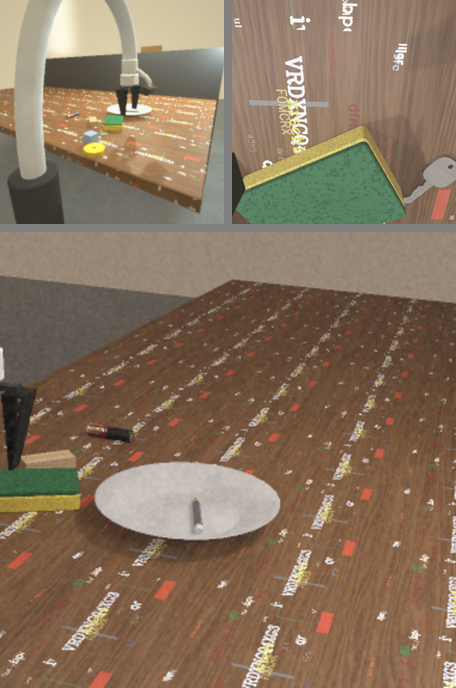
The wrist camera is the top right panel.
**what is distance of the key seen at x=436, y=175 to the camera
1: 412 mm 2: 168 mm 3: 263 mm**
2

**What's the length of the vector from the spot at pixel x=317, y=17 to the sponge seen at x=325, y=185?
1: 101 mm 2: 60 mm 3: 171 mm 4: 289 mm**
1

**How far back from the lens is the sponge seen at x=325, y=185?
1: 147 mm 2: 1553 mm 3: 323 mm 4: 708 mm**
1

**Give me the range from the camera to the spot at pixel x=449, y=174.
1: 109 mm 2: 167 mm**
2

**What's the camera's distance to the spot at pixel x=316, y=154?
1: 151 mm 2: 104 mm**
1

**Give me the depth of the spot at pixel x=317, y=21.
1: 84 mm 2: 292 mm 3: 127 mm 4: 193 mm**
3

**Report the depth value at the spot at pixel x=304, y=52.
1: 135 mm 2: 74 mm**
1

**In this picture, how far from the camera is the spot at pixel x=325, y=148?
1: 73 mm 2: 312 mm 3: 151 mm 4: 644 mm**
3

